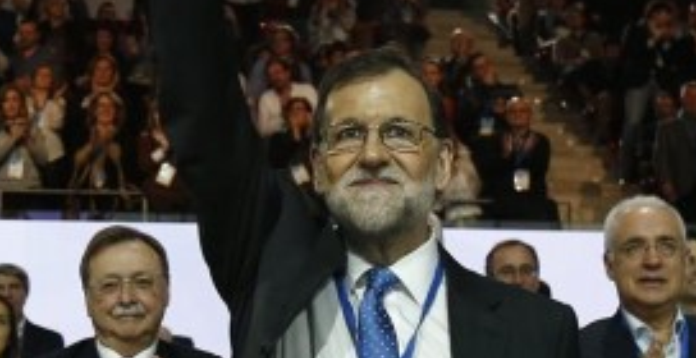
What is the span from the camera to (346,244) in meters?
3.10

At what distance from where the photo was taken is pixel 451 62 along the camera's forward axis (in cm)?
1308

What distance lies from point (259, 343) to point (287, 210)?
10.2 inches

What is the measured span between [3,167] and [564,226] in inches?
117

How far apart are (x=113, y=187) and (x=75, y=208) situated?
82cm

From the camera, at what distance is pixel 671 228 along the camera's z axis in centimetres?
523

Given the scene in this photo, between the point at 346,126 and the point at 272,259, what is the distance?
24cm

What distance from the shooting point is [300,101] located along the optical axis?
11.0m

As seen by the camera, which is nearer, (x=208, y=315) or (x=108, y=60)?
(x=208, y=315)

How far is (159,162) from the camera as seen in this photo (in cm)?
1014

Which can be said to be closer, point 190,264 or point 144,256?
point 144,256

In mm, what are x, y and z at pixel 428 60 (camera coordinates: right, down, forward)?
(599, -886, 14444)

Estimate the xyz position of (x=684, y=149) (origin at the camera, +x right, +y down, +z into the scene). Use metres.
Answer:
(2.00, -0.17, 11.45)

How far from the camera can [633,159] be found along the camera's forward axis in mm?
12006

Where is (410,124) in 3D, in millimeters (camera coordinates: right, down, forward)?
(98, -86, 3043)

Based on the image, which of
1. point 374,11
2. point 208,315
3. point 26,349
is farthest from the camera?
point 374,11

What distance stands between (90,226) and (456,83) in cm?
429

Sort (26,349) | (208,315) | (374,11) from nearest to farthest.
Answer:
(26,349), (208,315), (374,11)

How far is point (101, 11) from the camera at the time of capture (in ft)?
45.8

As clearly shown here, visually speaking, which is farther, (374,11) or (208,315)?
(374,11)

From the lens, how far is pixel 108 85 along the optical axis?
37.6 ft

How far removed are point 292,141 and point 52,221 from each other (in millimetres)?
2021

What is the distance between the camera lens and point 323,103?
10.2 feet
